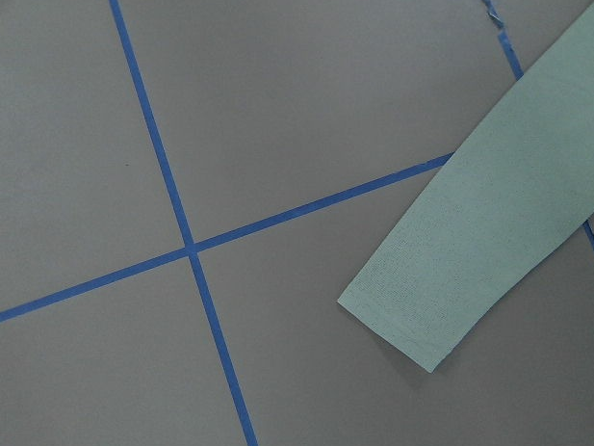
the surface at 29,427 depth value (inches): 18
depth at the surface at 165,124 (inches): 20
viewer distance to the surface at 386,254 (inches): 19
the surface at 407,436 distance from the surface at 119,158 (inches): 17
the surface at 275,311 depth estimate (inches): 18
distance from the surface at 275,311 to the surface at 3,49 (inches): 17
